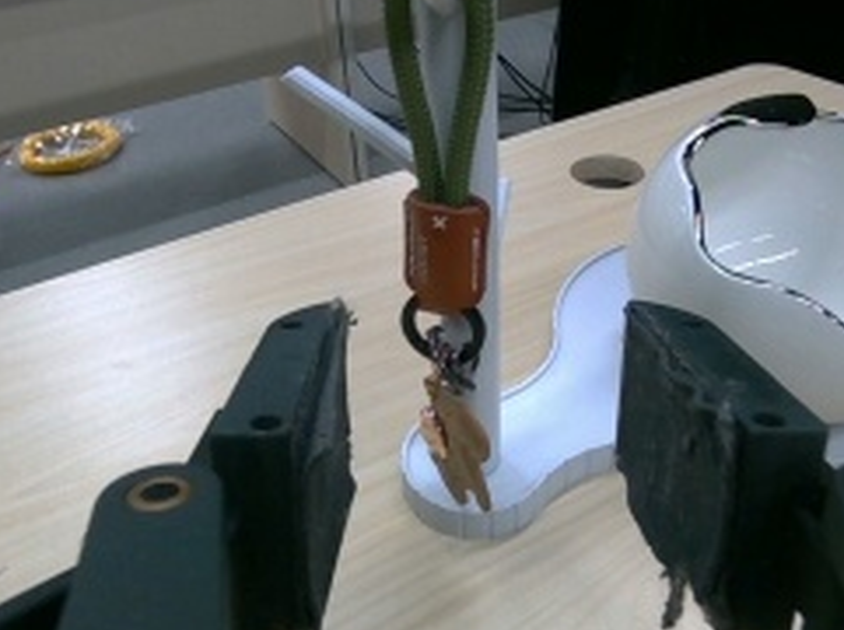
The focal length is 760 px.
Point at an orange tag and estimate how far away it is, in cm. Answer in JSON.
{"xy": [446, 229], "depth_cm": 20.8}
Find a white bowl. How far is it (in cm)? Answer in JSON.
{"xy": [828, 246], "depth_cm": 33.6}
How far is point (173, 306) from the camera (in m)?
0.42
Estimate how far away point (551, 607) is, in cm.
26.1
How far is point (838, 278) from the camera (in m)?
0.34
